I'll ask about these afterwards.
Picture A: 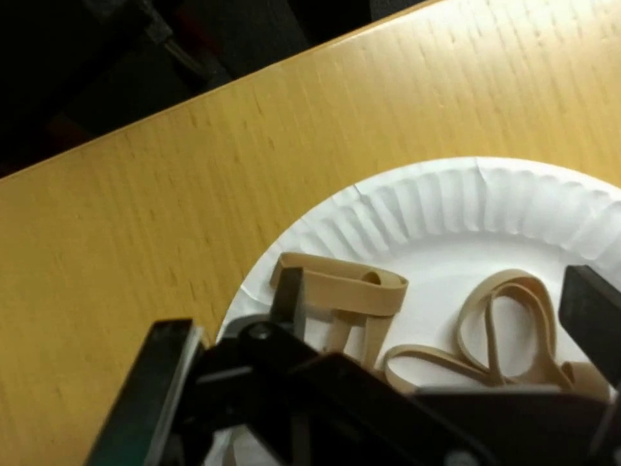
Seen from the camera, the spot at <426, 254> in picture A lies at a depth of eight inches.
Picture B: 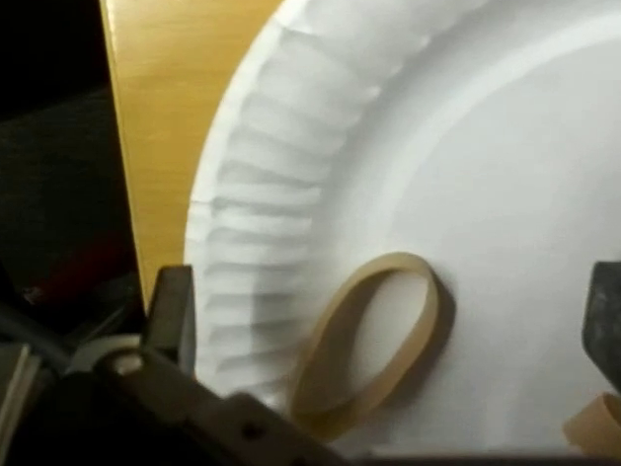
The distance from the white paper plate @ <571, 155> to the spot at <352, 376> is three inches.
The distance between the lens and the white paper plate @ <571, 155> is seven inches.
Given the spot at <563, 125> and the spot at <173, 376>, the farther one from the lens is the spot at <563, 125>.
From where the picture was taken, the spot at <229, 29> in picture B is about seven inches away.
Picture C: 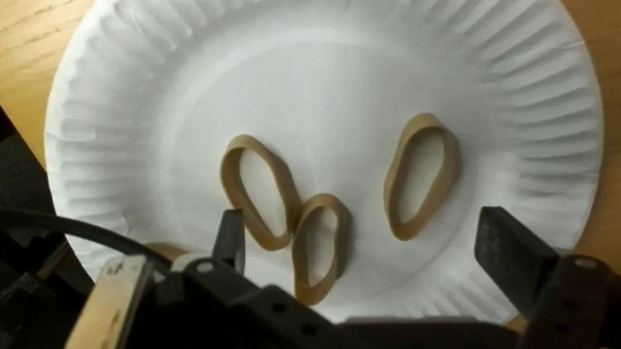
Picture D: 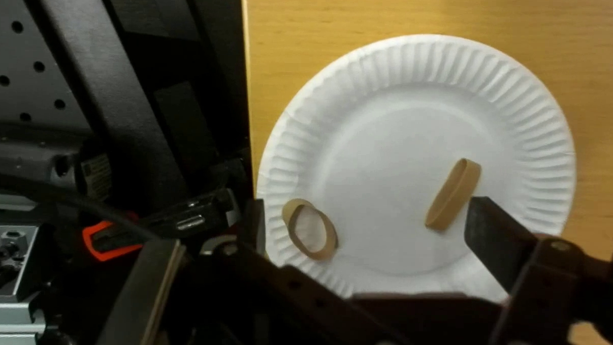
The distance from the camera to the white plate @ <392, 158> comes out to eleven inches.
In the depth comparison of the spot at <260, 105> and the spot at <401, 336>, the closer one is the spot at <401, 336>.
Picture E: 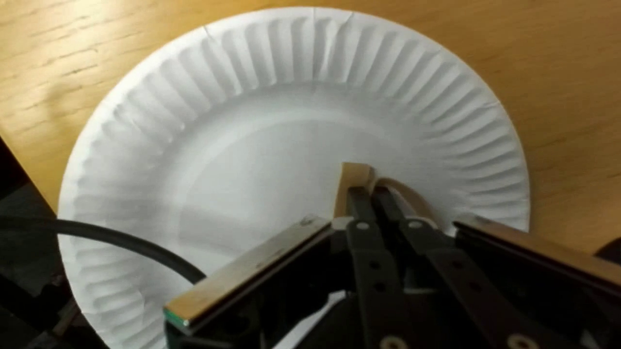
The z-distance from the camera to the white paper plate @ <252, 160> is six inches.
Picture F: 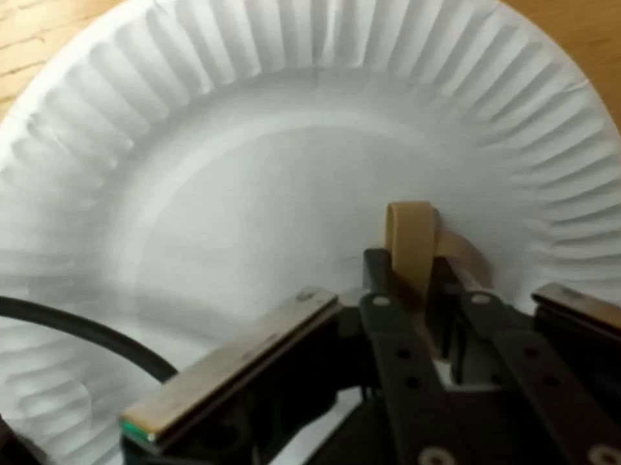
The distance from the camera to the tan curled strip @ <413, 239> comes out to six inches.
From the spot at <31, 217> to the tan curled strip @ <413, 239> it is five inches.
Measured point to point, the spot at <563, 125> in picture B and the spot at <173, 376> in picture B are four inches apart.
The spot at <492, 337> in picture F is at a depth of four inches.
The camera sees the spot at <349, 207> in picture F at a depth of six inches.
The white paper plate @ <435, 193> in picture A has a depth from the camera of eight inches.
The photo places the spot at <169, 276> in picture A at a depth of nine inches.
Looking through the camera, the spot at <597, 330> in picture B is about seven inches away.
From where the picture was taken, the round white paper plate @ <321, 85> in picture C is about seven inches away.
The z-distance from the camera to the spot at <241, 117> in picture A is nine inches.
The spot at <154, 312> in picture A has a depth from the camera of nine inches.
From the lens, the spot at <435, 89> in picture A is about eight inches away.
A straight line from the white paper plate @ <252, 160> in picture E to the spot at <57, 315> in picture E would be six inches long.
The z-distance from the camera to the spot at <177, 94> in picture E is six inches.
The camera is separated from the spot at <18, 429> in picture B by four inches.
